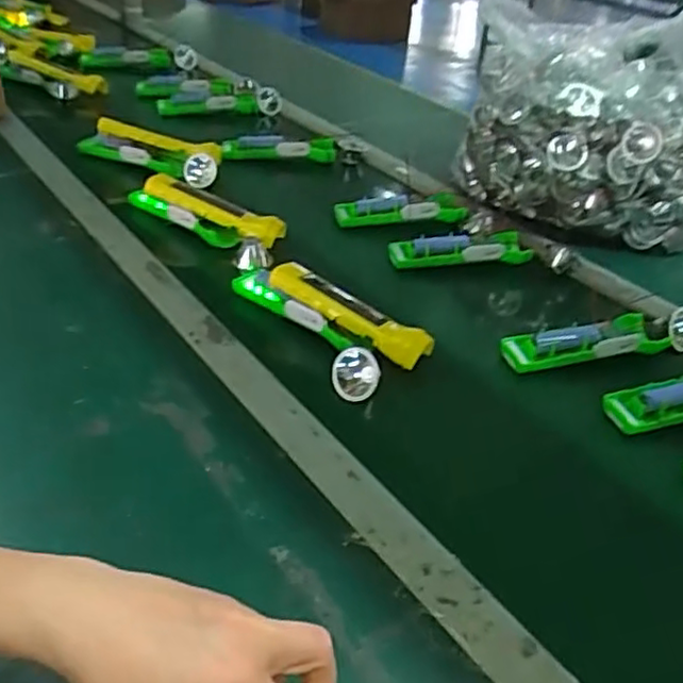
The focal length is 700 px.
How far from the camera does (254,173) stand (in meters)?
1.021

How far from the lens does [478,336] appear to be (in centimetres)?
93.4

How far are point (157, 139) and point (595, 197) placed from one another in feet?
1.890

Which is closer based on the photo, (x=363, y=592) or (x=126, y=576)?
(x=126, y=576)

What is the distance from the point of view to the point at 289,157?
3.323ft

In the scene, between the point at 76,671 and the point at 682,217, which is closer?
the point at 76,671

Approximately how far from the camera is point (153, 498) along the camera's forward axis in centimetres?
49.2

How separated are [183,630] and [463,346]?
27.07 inches

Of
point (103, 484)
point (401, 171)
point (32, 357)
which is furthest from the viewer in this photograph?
point (401, 171)

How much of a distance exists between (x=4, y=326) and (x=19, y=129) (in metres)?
0.516

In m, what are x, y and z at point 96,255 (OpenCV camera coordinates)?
(-0.256, -0.090, 0.732)

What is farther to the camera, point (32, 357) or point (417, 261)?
point (417, 261)

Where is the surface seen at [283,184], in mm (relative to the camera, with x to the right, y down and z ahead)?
(-87, -236, 1043)

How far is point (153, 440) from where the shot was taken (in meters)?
0.536

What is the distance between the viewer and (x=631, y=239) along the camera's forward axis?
2.856 ft

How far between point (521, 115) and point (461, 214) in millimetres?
138

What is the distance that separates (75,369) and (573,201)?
24.30 inches

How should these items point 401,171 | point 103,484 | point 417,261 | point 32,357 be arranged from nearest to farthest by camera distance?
point 103,484
point 32,357
point 417,261
point 401,171

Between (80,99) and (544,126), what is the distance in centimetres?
77.9

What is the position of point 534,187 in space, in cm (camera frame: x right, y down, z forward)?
(23.5, -18.7, 84.1)

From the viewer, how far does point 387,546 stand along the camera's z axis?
1.542 ft

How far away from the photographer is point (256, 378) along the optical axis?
0.600 metres

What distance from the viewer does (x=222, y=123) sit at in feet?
3.868
